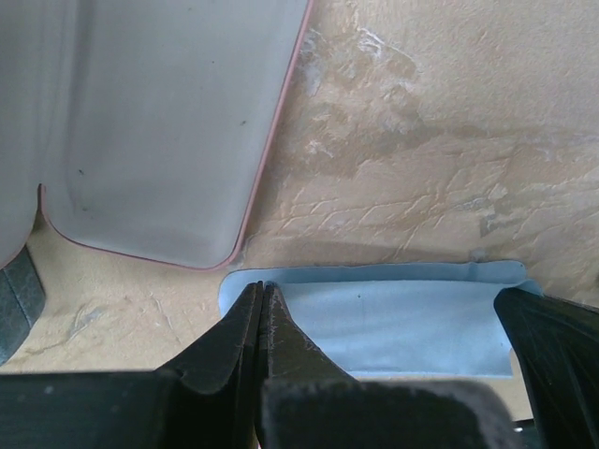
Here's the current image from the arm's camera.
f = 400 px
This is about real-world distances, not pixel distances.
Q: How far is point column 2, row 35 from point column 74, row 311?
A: About 11.2 cm.
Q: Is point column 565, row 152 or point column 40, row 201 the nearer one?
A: Point column 40, row 201.
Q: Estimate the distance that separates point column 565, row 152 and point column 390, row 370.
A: About 12.3 cm.
